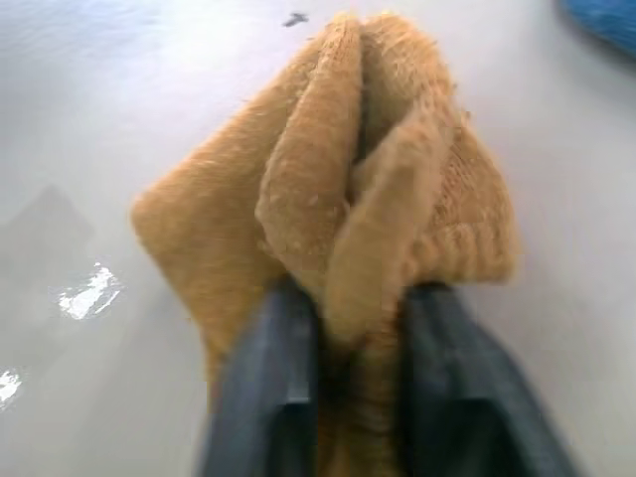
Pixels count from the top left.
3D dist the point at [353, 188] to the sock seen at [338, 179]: 0.3 centimeters
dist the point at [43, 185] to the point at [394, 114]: 12.0 centimeters
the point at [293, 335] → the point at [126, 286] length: 7.0 centimeters
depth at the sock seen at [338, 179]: 7.5 centimeters
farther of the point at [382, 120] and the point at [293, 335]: the point at [382, 120]
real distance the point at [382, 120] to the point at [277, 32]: 7.4 centimeters
